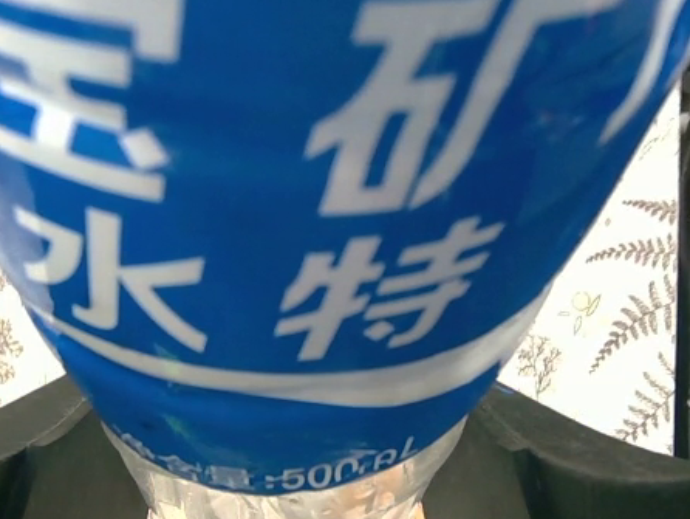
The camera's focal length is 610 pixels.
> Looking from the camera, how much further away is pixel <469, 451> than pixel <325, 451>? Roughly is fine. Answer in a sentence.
The additional distance from the camera to pixel <469, 451>, beyond pixel <325, 451>, is 24 mm.
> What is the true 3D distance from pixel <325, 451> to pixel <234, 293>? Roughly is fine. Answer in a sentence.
Pixel <325, 451> and pixel <234, 293> are 28 mm apart.
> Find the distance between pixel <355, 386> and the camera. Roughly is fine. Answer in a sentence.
As far as I can tell, pixel <355, 386> is 62 mm from the camera.
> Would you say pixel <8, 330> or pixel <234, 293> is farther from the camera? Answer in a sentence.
Comparing pixel <8, 330> with pixel <234, 293>, the object at greater depth is pixel <8, 330>.
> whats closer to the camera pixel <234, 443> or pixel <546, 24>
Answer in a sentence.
Of pixel <234, 443> and pixel <546, 24>, the shallower in depth is pixel <546, 24>.
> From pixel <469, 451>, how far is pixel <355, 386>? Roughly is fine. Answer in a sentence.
A straight line from pixel <469, 451> to pixel <355, 386> would be 41 mm long.
